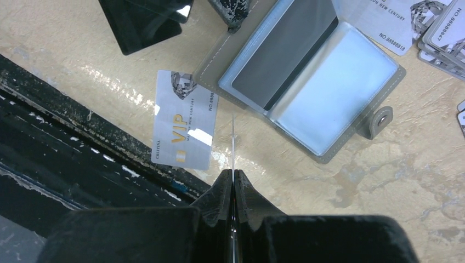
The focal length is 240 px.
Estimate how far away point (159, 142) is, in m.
0.217
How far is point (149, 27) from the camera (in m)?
0.191
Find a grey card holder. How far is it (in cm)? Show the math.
Location: (299, 68)
Endpoints: (273, 126), (342, 20)
Span in pixels = √((342 − 273)² + (126 − 20)²) = 126 px
Physical span ≈ 9.9 cm
Distance from the camera = focal length × physical span ÷ span in pixels = 240 × 9.9 ÷ 126 = 18.9 cm
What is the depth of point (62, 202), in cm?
22.7
